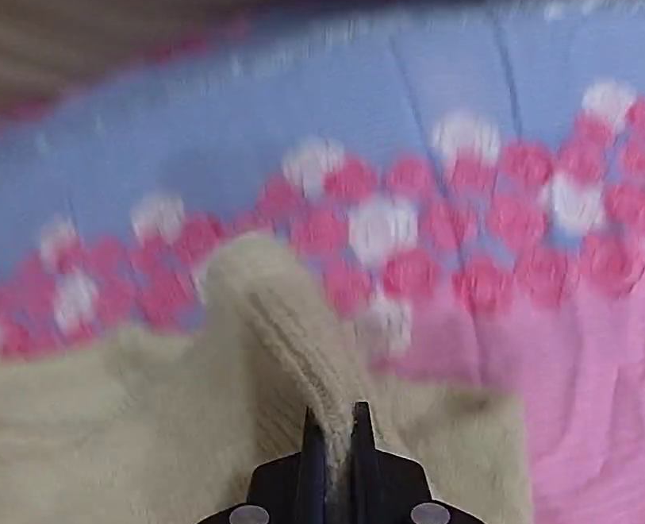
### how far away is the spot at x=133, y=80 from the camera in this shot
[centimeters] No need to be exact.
44 centimeters

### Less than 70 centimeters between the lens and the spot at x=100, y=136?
Yes

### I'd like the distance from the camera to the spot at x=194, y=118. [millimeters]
367 millimeters

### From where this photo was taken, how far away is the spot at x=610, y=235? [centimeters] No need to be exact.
23 centimeters

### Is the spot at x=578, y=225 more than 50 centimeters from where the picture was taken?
No

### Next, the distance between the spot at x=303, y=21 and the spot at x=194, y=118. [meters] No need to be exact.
0.14 meters

